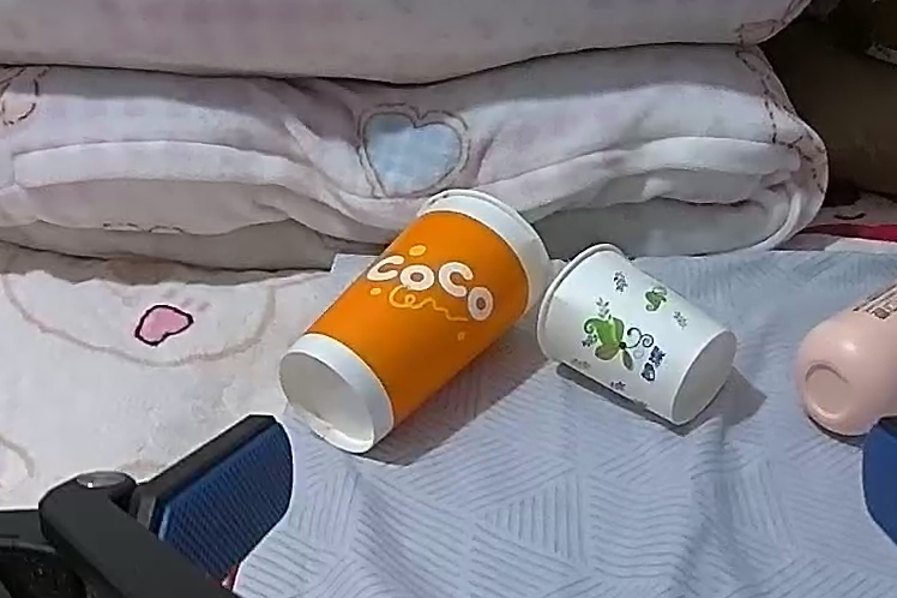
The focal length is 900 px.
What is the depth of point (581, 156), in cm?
54.5
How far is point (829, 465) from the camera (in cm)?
40.4
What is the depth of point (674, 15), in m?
0.539
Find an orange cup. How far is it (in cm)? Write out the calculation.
Pixel: (467, 268)
Opposite edges: (302, 415), (521, 217)
Span in the image = √((521 − 302)² + (415 − 217)²) = 295 px
Real span ≈ 15.0 cm
Distance = focal length × real span ÷ span in the image = 900 × 15.0 ÷ 295 = 45.8 cm
